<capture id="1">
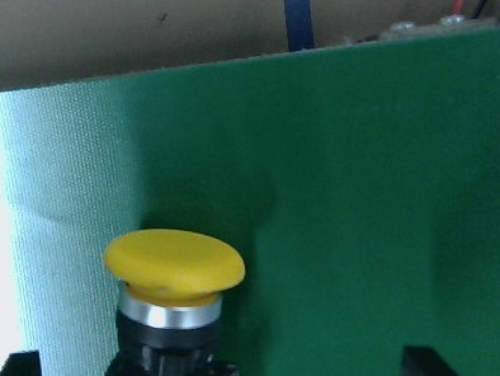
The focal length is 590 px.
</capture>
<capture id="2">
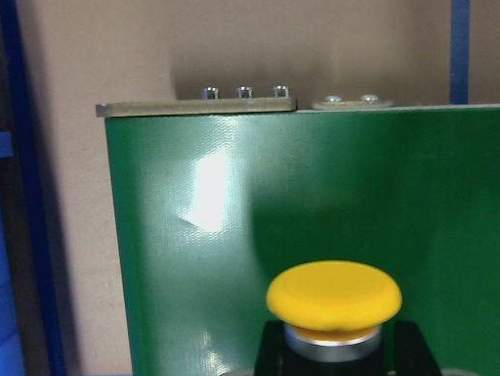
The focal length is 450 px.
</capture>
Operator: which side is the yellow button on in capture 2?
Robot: right
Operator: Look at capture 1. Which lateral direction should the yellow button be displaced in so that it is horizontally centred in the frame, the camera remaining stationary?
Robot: right
